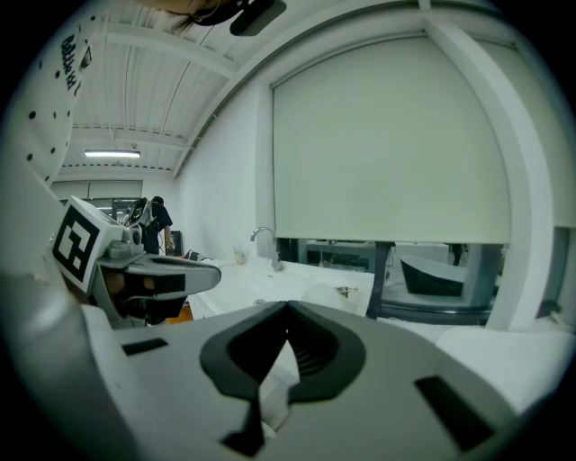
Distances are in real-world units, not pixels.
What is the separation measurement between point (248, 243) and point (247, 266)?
207 millimetres

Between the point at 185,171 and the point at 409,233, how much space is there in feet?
13.050

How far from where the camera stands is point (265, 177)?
103.7cm

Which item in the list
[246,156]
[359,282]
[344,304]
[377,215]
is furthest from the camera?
[246,156]

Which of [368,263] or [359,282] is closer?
[359,282]

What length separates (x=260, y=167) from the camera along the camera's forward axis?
0.992 metres

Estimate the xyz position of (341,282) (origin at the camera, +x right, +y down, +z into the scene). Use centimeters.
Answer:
(23.0, 22.5, 55.3)

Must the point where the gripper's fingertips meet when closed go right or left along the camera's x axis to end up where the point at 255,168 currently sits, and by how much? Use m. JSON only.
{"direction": "left", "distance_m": 0.249}

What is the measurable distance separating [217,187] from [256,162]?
714 millimetres

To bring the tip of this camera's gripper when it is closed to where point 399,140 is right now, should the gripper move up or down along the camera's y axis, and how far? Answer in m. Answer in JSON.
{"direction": "up", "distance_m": 0.510}

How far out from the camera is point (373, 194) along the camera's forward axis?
24.77 inches

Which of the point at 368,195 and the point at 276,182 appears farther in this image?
the point at 276,182

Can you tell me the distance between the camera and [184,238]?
2792mm

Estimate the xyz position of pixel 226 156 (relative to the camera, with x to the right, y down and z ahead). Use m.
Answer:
(-0.660, -0.788, 1.251)

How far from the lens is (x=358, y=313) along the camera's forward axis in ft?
1.040

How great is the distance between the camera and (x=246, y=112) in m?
1.024

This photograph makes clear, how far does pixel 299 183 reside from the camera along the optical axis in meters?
0.924

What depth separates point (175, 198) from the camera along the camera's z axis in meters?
3.216

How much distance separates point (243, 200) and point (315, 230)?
0.629 metres

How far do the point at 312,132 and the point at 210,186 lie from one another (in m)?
1.382

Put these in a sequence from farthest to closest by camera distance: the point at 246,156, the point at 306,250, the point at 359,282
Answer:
the point at 306,250
the point at 246,156
the point at 359,282

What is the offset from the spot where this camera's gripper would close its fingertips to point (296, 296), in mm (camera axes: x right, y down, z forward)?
(39, 223, 431)

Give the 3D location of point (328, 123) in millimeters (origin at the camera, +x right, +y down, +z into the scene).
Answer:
(252, -694, 728)

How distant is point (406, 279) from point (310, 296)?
4.119 feet

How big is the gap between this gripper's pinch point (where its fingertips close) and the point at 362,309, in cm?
36.5

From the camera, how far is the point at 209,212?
1581 mm

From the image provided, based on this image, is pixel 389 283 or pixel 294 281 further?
pixel 389 283
